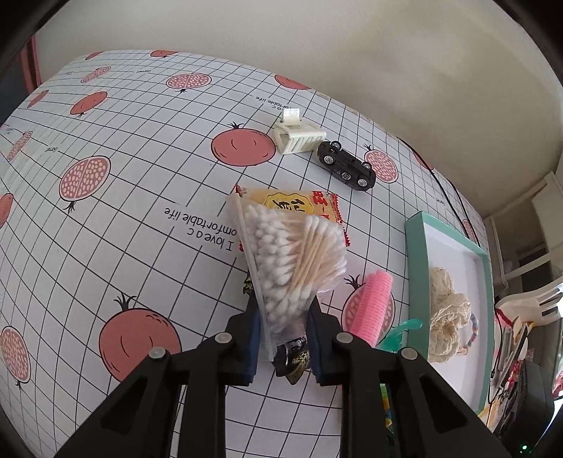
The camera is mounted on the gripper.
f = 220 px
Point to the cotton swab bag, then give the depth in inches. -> column 294, row 255, 4.6 inches
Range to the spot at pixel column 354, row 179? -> 8.6 inches
